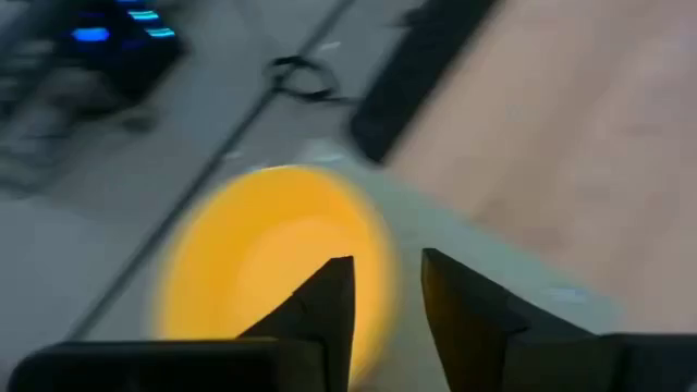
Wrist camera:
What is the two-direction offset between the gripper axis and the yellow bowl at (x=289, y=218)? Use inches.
1.9 in left; 1.0 in down
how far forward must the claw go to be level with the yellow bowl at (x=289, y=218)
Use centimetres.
9.5 cm
